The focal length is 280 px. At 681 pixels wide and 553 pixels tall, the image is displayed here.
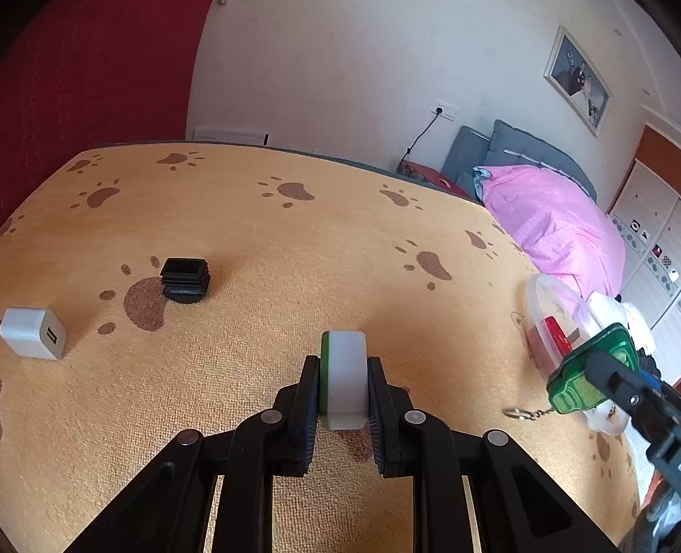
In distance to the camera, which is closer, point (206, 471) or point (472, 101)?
point (206, 471)

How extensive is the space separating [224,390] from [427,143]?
1738mm

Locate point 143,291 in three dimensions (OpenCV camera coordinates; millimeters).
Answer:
(-128, 8, 146)

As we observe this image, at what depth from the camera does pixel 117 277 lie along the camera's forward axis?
0.477 ft

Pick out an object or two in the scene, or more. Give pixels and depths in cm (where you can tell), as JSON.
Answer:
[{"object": "black ribbed cap", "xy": [185, 280], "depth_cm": 14.2}, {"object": "orange paw-print cloth", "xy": [296, 240], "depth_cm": 22.8}, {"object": "white USB charger", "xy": [33, 332]}, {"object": "remote", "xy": [582, 378]}]

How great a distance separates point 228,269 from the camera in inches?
7.19

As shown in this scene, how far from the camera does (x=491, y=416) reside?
0.506 feet

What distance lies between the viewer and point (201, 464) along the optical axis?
5.7 centimetres

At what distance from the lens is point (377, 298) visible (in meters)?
0.206

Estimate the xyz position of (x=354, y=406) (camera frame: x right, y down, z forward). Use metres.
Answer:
(0.006, 0.051, 0.100)

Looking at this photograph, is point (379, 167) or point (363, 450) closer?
point (363, 450)

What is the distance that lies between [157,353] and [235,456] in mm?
97

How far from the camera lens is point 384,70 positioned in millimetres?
1167

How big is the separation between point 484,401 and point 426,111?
165.5 centimetres

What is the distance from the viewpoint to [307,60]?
1.068 m

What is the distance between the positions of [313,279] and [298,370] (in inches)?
2.95

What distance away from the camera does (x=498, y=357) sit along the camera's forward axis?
20.0 cm

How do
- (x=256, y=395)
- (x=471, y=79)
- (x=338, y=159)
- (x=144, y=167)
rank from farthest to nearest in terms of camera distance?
(x=471, y=79)
(x=338, y=159)
(x=144, y=167)
(x=256, y=395)
